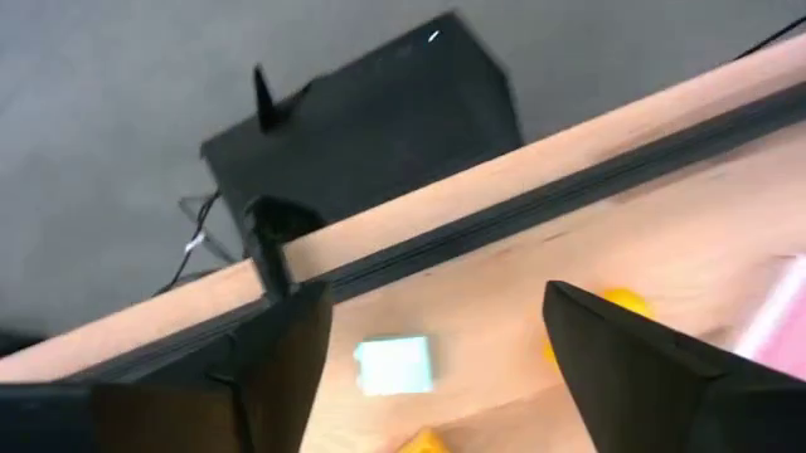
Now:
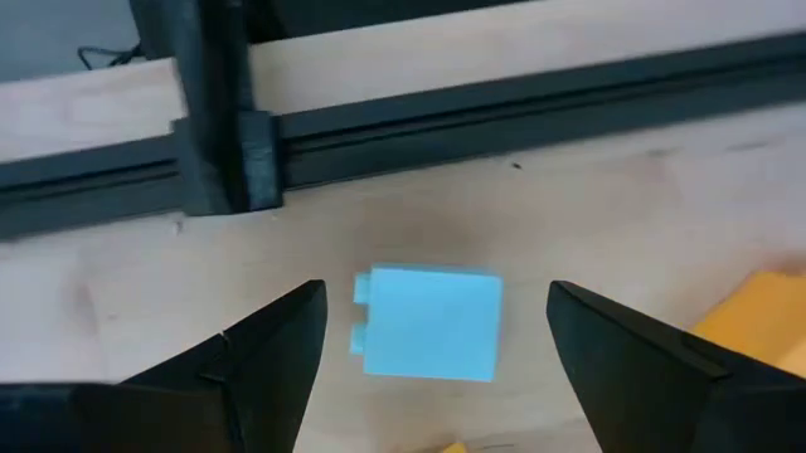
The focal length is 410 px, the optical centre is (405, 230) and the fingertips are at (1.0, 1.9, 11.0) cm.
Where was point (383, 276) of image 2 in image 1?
[365, 346]
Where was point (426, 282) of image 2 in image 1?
[385, 347]
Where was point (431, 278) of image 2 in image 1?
[387, 344]
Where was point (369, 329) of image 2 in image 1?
[363, 374]
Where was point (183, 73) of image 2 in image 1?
[258, 266]
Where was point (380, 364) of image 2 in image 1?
[372, 390]
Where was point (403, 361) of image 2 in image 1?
[380, 386]
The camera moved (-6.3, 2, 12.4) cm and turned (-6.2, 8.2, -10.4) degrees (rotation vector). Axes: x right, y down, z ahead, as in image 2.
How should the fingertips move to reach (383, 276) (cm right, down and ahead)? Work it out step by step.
Match in image 1: (365, 346)
Lens distortion: small
Without the rotation = (365, 346) rotated by (6.2, -8.2, 10.4) degrees = (290, 288)
Parallax in x = 290 - 383 = -93 px
Pixels from centre = 290 - 405 = -115 px
Depth = (focal length * move right - pixels from centre * move ahead) / parallax = (410 * (-6.3) - (-115) * 12.4) / (-93) = (-2583 - (-1426)) / (-93) = -1157 / (-93) = 12.4 cm
Right of the camera = (x - centre x) * depth / focal length = (383 - 405) * 12.4 / 410 = -0.7 cm
Down from the camera = (y - centre y) * depth / focal length = (276 - 230) * 12.4 / 410 = 1.4 cm
Offset = (right, down, depth) - fingertips = (-0.7, 1.4, 12.4) - (1.0, 1.9, 11.0) = (-1.7, -0.5, 1.4) cm
If I closed now, would that point be between the fingertips? no
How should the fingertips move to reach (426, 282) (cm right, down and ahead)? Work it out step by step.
Match in image 1: (385, 347)
Lens distortion: small
Without the rotation = (385, 347) rotated by (6.2, -8.2, 10.4) degrees = (310, 292)
Parallax in x = 310 - 426 = -116 px
Pixels from centre = 310 - 405 = -95 px
Depth = (focal length * move right - pixels from centre * move ahead) / parallax = (410 * (-6.3) - (-95) * 12.4) / (-116) = (-2583 - (-1178)) / (-116) = -1405 / (-116) = 12.1 cm
Right of the camera = (x - centre x) * depth / focal length = (426 - 405) * 12.1 / 410 = 0.6 cm
Down from the camera = (y - centre y) * depth / focal length = (282 - 230) * 12.1 / 410 = 1.5 cm
Offset = (right, down, depth) - fingertips = (0.6, 1.5, 12.1) - (1.0, 1.9, 11.0) = (-0.4, -0.4, 1.1) cm
If I closed now, would that point be between the fingertips? maybe
